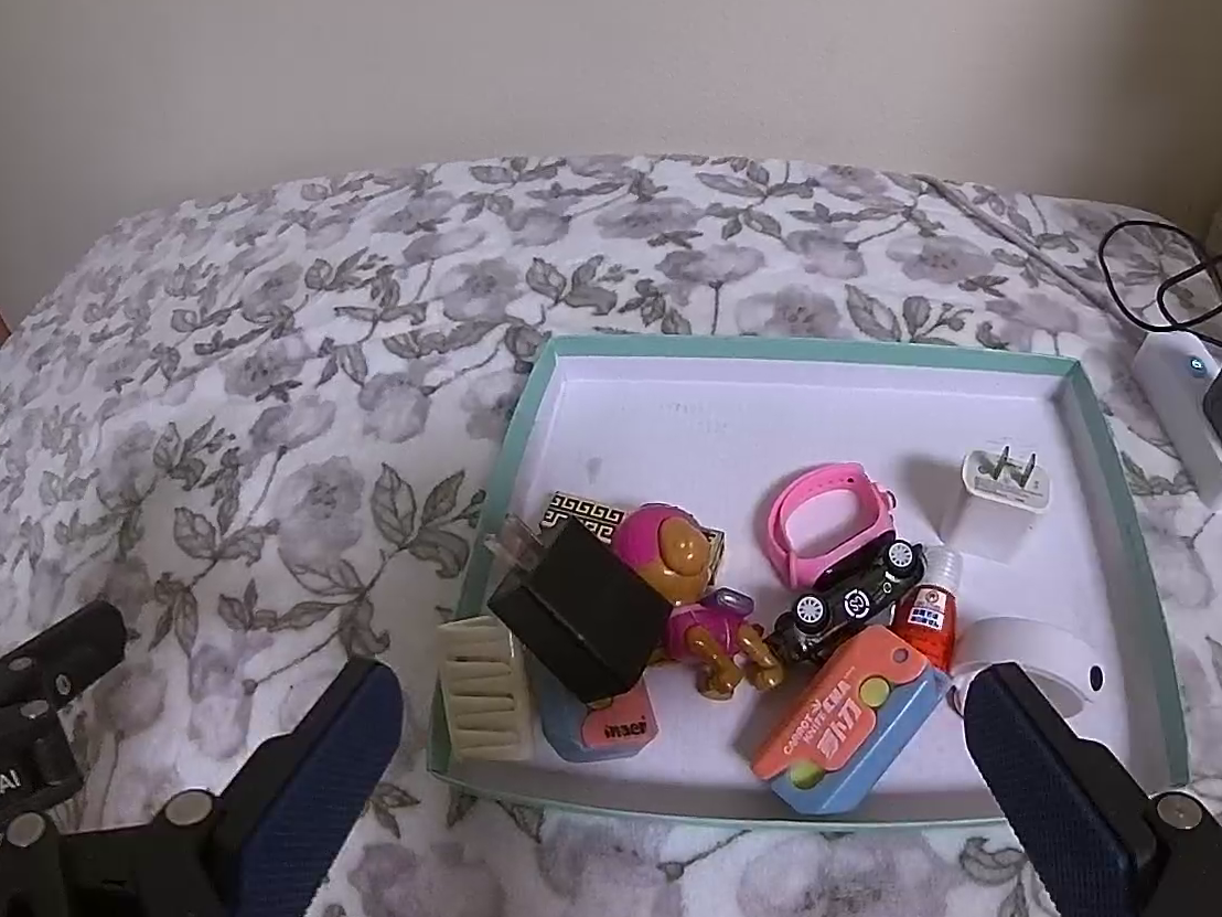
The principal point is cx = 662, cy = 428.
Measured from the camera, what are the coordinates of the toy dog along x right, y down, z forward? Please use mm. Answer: (0, 38, 241)
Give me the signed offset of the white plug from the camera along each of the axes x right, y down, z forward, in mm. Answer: (131, 14, 253)
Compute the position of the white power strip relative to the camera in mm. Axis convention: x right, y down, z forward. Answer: (285, -24, 297)
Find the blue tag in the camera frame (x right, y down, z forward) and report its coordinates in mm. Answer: (-25, 92, 226)
